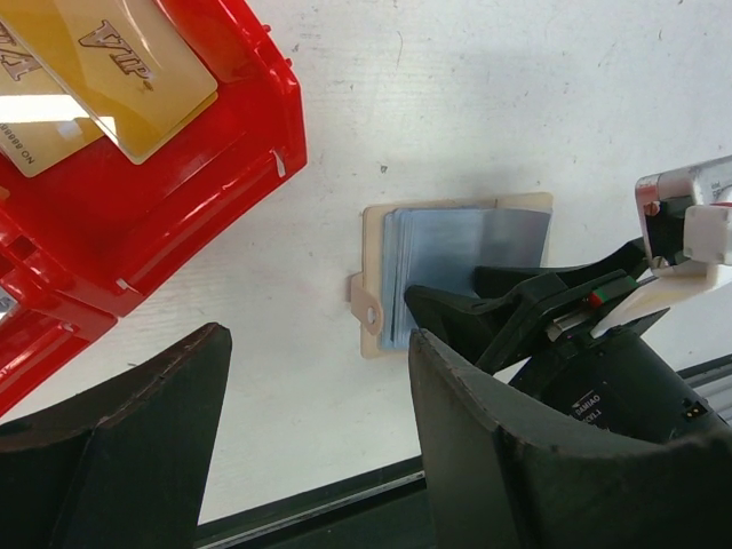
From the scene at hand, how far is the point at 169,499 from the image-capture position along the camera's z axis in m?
0.10

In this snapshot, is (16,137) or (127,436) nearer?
(127,436)

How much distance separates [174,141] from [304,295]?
0.387ft

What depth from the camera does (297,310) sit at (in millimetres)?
307

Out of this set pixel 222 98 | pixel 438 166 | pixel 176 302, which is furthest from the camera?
pixel 438 166

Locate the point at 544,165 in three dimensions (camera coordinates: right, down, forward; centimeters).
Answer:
(13.1, -8.0, 37.3)

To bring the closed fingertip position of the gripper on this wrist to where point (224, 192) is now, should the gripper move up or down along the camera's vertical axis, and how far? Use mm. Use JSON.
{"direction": "up", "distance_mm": 56}

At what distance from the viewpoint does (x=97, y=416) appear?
7.7 cm

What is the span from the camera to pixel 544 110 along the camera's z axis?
0.36 m

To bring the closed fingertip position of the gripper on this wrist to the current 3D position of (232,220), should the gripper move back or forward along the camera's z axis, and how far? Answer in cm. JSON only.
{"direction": "forward", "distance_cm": 8.8}

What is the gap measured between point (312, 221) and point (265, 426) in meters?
0.14

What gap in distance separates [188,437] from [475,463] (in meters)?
0.06

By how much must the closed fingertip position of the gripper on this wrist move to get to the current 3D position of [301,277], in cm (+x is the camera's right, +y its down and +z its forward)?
(-2.5, -1.7, 15.4)

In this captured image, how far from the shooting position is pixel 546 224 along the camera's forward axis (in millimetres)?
387

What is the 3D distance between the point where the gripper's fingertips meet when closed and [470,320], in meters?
0.14

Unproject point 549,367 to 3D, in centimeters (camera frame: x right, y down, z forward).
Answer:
(8.5, 4.4, 23.6)

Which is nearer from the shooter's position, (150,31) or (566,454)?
(566,454)

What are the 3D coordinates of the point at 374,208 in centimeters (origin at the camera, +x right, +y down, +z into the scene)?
(0.5, -4.1, 31.4)

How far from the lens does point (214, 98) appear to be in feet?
0.79

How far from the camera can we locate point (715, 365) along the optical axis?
0.57 metres

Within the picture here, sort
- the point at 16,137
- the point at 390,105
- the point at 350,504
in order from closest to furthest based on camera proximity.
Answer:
1. the point at 16,137
2. the point at 390,105
3. the point at 350,504

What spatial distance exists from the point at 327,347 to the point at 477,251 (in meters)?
0.12

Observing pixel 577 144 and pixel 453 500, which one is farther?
pixel 577 144

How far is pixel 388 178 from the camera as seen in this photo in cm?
31.4

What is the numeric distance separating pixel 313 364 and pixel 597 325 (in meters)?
0.17

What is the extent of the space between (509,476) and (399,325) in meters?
0.27

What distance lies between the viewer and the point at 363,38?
0.28 metres
